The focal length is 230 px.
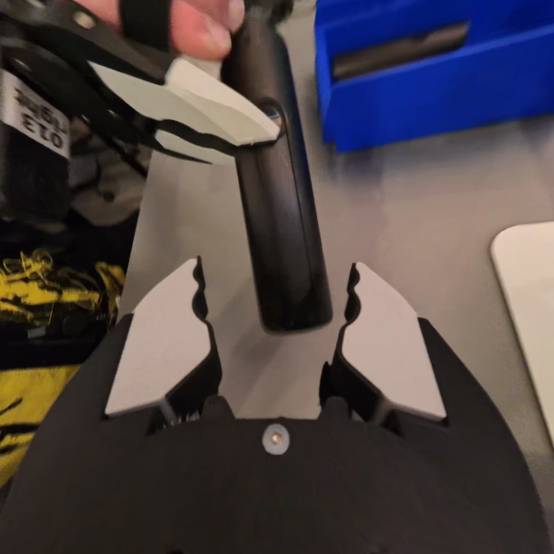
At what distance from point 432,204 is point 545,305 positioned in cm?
14.3

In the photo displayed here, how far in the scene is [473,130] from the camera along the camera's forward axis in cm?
29.0

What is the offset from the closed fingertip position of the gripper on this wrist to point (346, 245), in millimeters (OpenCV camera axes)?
(86, -30, 140)

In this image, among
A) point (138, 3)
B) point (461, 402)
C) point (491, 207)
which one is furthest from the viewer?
point (491, 207)

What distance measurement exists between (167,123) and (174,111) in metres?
0.03

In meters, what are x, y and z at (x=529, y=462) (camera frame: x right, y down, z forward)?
(0.207, 0.152, 0.190)

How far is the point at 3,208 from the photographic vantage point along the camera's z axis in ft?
0.40

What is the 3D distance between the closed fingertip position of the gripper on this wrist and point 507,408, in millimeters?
244

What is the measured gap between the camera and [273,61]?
0.13 metres

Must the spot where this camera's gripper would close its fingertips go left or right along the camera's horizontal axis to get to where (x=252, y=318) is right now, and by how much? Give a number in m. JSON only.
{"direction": "left", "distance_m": 0.030}

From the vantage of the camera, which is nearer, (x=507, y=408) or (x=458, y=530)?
(x=458, y=530)

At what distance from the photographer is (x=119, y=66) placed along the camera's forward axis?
10.5cm

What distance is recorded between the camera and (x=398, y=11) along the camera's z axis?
324 millimetres

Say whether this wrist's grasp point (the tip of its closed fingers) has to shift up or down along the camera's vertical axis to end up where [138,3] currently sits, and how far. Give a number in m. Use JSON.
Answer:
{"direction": "up", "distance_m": 0.117}

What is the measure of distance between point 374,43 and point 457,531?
51.7 centimetres

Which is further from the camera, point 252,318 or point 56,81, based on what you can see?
point 252,318

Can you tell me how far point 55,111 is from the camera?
0.15 meters

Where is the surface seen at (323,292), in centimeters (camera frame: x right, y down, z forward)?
(2.6, 0.9, 13.1)

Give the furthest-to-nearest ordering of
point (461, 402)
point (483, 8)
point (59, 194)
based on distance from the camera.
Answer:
point (483, 8), point (59, 194), point (461, 402)

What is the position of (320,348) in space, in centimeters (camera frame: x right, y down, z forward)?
(4.8, 7.9, 25.6)

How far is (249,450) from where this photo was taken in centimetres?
4.7

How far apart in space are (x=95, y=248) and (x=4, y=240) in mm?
116

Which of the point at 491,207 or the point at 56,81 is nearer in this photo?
the point at 56,81

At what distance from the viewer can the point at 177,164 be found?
40.2cm

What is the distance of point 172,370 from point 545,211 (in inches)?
14.53

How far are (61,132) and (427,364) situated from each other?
24.1 centimetres

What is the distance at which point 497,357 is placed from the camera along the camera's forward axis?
21.6 centimetres
